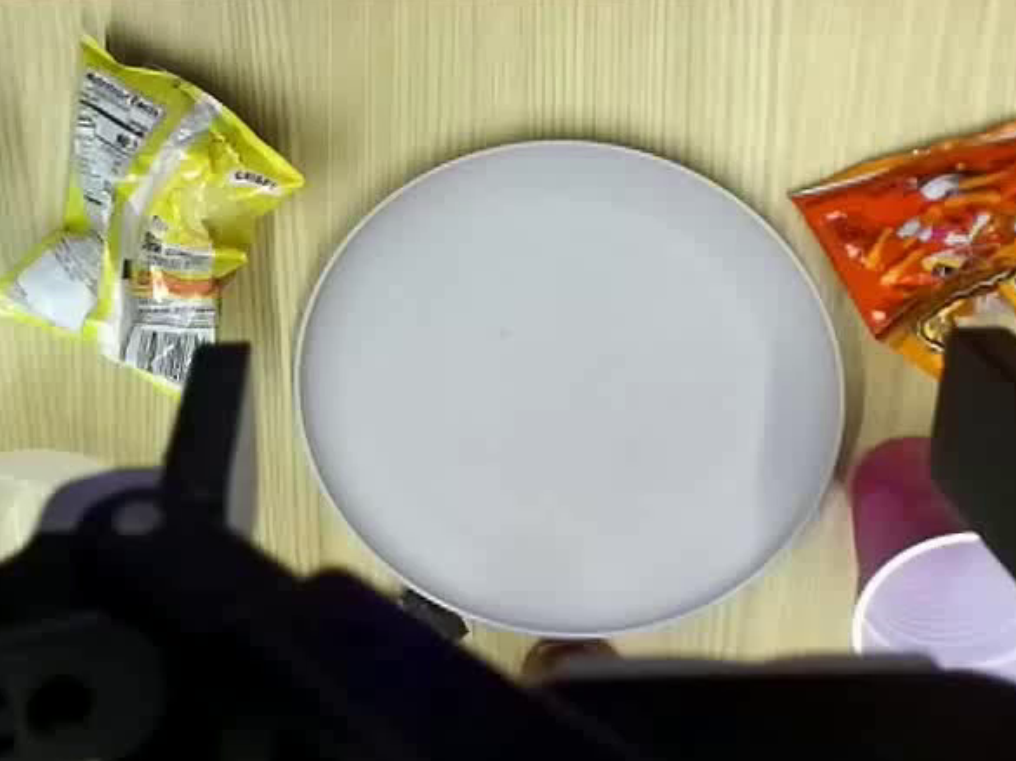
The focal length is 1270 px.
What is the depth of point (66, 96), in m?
0.635
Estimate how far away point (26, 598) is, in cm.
10.8
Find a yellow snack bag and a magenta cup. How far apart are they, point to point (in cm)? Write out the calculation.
Yellow snack bag: pixel (181, 176), depth ≈ 58.6 cm
Magenta cup: pixel (945, 607), depth ≈ 58.2 cm
Gap across the image ≈ 40.3 cm
Depth gap = 58.6 − 58.2 = 0.4 cm
Total distance = √(gap across the image² + depth gap²) = √(40.3² + 0.4²) = 40.3 cm
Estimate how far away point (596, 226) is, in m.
0.603
